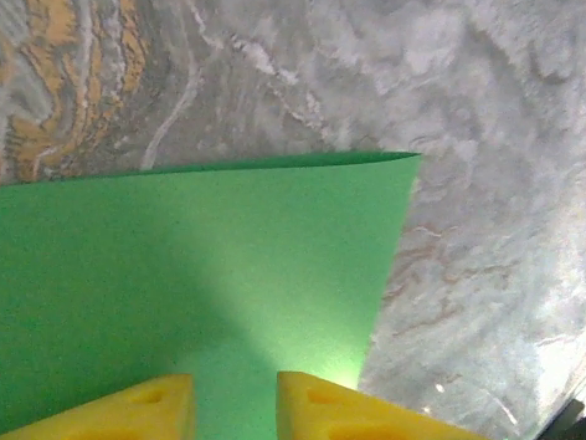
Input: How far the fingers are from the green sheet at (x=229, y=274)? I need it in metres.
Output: ~0.024 metres
